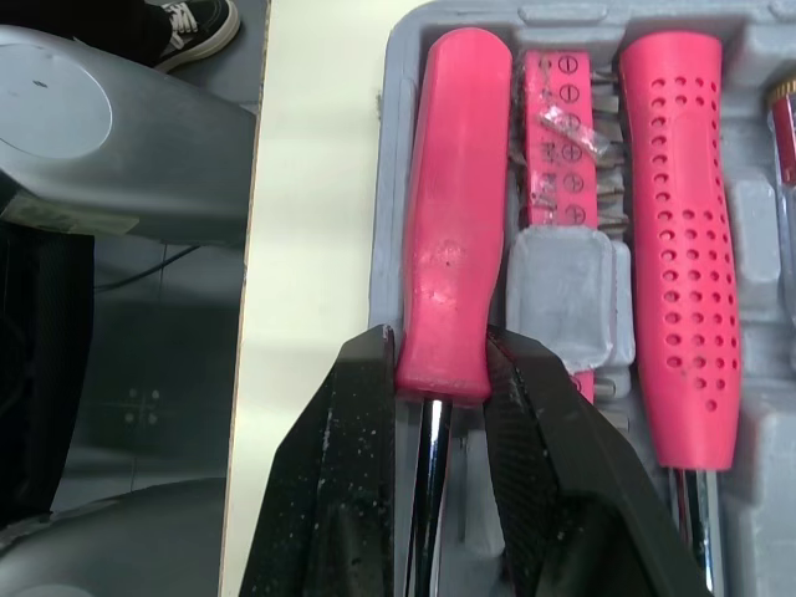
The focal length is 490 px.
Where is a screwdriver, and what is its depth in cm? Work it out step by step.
Position in the image: (450, 212)
Edges: (404, 310), (486, 315)
Size in the image = sqrt((486 - 404)^2 + (315 - 310)^2) = 82 px
Actual size: about 1.6 cm
Depth = focal length * actual size / size in the image = 490 * 1.6 / 82 = 9.6 cm
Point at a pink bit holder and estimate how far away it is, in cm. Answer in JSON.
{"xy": [560, 138], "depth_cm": 11.4}
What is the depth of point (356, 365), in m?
0.080
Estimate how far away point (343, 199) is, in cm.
13.5
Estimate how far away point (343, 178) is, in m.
0.136
